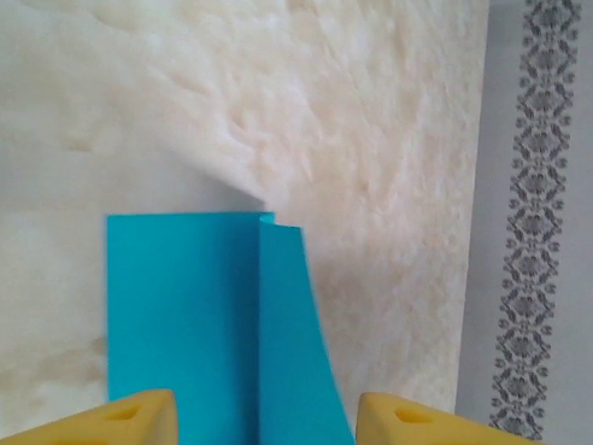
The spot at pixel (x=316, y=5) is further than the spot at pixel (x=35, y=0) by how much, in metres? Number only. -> 0.141
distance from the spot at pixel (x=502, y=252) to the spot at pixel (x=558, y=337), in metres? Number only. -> 0.136
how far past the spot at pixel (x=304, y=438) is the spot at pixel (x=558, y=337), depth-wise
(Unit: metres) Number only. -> 0.473
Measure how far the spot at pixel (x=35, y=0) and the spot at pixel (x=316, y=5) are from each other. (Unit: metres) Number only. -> 0.176
